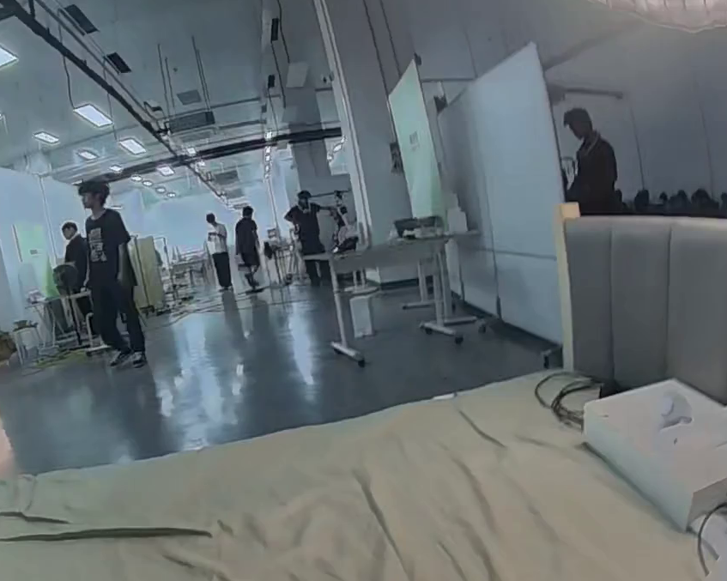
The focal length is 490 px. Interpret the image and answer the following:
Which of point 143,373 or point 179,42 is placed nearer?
point 143,373

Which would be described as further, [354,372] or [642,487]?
[354,372]

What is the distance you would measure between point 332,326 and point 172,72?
5.23 metres

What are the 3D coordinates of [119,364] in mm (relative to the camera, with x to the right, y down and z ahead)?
(-2322, 655, 4240)

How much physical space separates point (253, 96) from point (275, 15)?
1360 mm

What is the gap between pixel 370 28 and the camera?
237.16 inches

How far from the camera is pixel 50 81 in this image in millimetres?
6008

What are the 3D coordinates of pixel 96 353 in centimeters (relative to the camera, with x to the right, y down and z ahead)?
(-300.4, 63.1, 493.6)

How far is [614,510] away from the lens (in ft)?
1.89

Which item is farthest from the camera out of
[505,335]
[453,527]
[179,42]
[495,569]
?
[179,42]

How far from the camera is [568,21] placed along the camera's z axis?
22.508 ft

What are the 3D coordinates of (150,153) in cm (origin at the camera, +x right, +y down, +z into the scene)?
(-310.4, -222.0, 688.1)

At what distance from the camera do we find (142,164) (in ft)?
21.92

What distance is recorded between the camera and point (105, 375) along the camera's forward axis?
3942 mm

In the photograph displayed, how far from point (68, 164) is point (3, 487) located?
746.0 centimetres

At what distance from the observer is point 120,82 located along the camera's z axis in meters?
6.62

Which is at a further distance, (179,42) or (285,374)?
(179,42)

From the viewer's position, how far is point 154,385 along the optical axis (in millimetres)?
3411

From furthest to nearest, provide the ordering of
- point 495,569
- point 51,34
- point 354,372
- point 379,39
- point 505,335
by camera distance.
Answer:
1. point 379,39
2. point 51,34
3. point 505,335
4. point 354,372
5. point 495,569

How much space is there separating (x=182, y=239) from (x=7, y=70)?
371.4 cm

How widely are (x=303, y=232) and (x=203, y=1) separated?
12.232 feet

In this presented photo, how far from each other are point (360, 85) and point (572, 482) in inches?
241.53

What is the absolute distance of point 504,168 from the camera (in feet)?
10.91
